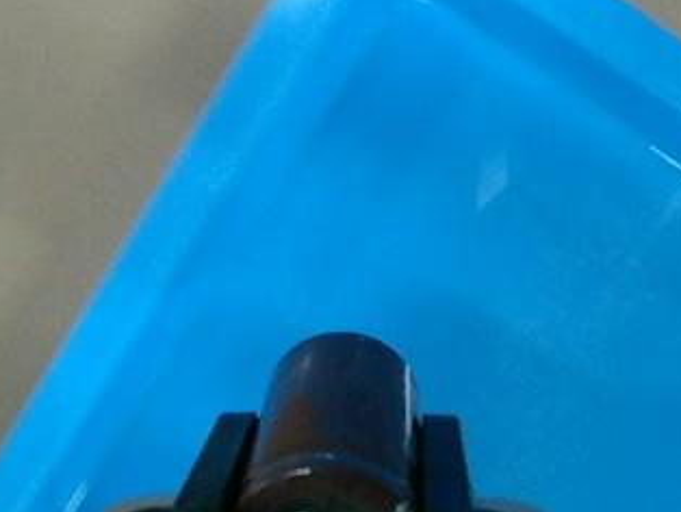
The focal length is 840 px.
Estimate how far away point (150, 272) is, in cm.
21.9
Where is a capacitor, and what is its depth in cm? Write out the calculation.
Location: (328, 508)
Endpoints: (241, 483), (413, 483)
Size in the image = 413 - 241 = 172 px
Actual size ≈ 2.6 cm
Distance = focal length * actual size / size in the image = 840 * 2.6 / 172 = 12.7 cm
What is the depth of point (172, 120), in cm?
23.4
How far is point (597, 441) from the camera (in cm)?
25.4
